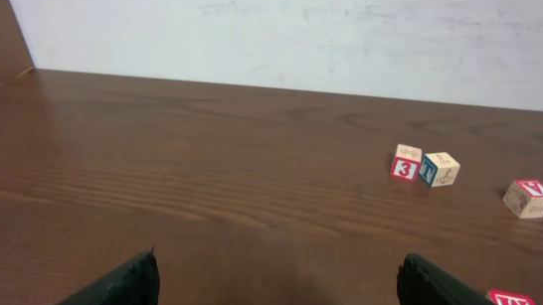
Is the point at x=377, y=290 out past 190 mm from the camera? Yep
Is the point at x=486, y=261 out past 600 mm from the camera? Nope
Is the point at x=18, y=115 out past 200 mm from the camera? Yep
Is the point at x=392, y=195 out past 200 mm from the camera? Yep
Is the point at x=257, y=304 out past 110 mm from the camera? Yep
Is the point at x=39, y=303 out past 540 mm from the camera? Nope
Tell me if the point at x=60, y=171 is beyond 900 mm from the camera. Nope
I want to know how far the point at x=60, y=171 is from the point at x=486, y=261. Around 465 mm
